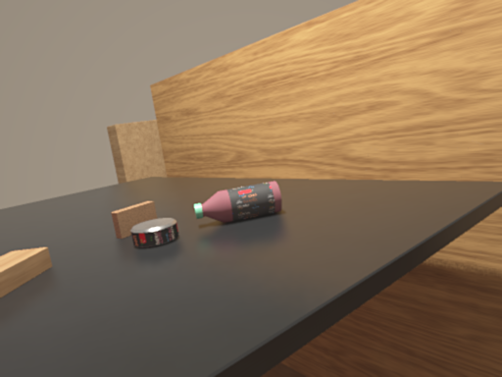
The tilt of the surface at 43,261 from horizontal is 90°.
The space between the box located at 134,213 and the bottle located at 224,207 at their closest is 113 mm.
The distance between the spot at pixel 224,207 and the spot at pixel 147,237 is 159 mm.
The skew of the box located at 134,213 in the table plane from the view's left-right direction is 53°.
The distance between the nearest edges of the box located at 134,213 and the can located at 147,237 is 63 mm.
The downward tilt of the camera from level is 9°.
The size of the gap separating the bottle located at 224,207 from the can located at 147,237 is 45 mm.
